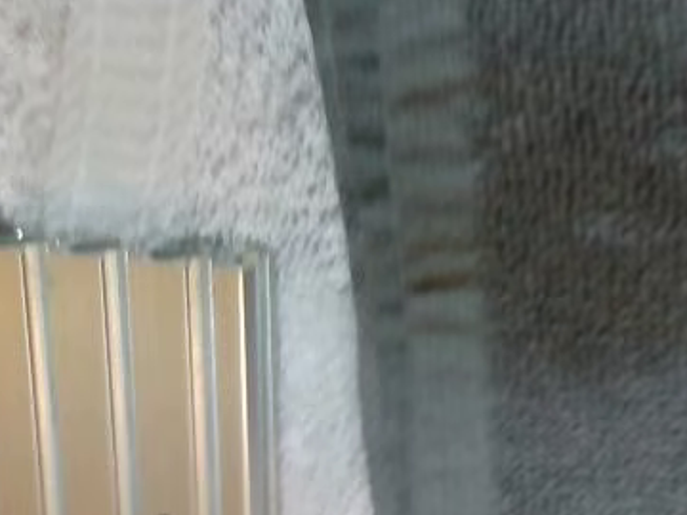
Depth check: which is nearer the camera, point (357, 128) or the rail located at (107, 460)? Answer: Point (357, 128)
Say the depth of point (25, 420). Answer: 24.3 cm
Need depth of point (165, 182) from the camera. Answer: 23.2 cm
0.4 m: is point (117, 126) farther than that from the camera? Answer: No
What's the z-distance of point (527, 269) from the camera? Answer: 19.0 cm
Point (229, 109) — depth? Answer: 22.4 cm
